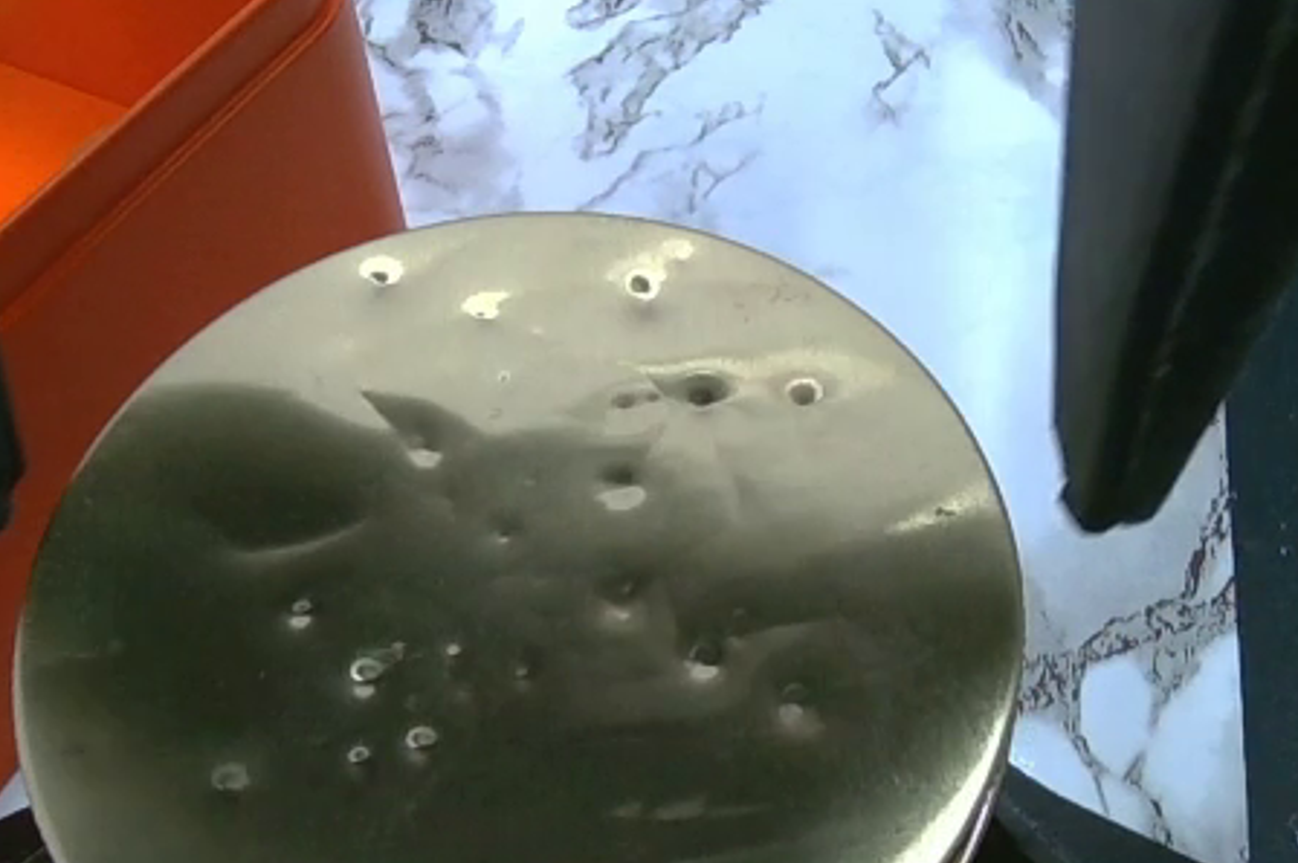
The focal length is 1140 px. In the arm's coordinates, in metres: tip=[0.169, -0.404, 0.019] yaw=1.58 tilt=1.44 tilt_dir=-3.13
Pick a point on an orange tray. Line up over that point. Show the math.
Orange tray: at (149, 114)
Where the gripper would land: (576, 733)
Error right in the image ≈ -0.047 m
Error up in the image ≈ 0.055 m
Image right, in the arm's axes = (cos(yaw), sin(yaw)) = (cos(1.58), sin(1.58)) = (-0.009, 1.000)
Image up, in the arm's axes = (-sin(yaw), cos(yaw)) = (-1.000, -0.009)
Move = error right · image right + error up · image up = -0.047 · (-0.009, 1.000) + 0.055 · (-1.000, -0.009) = (-0.055, -0.047) m
Target = tip + move = (0.169, -0.404) + (-0.055, -0.047) = (0.114, -0.451) m
Distance to move = √((-0.055)² + (-0.047)²) = 0.072 m
Lined up before the move (within 0.02 m)? 0.072 ≥ 0.02, so no
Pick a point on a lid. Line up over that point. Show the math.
Lid: at (522, 626)
Where the gripper would land: (576, 733)
Error right in the image ≈ 0.002 m
Error up in the image ≈ -0.020 m, ignoring height (the point only appears above the landing spot because of the viewpoint)
Image right, in the arm's axes = (cos(yaw), sin(yaw)) = (cos(1.58), sin(1.58)) = (-0.009, 1.000)
Image up, in the arm's axes = (-sin(yaw), cos(yaw)) = (-1.000, -0.009)
Move = error right · image right + error up · image up = 0.002 · (-0.009, 1.000) + (-0.020) · (-1.000, -0.009) = (0.020, 0.002) m
Target = tip + move = (0.169, -0.404) + (0.020, 0.002) = (0.189, -0.402) m
Distance to move = √(0.020² + 0.002²) = 0.02010 m
Lined up before the move (within 0.02 m)? 0.02010 ≥ 0.02, so no
